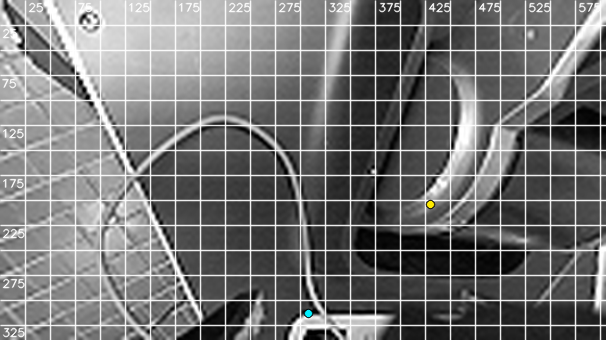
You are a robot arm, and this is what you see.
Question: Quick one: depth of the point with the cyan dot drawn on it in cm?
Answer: Approx. 25.3cm

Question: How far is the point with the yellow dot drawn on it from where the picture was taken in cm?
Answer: Approx. 18.0cm

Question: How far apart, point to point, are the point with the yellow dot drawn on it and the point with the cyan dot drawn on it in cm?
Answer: Approx. 13.4cm

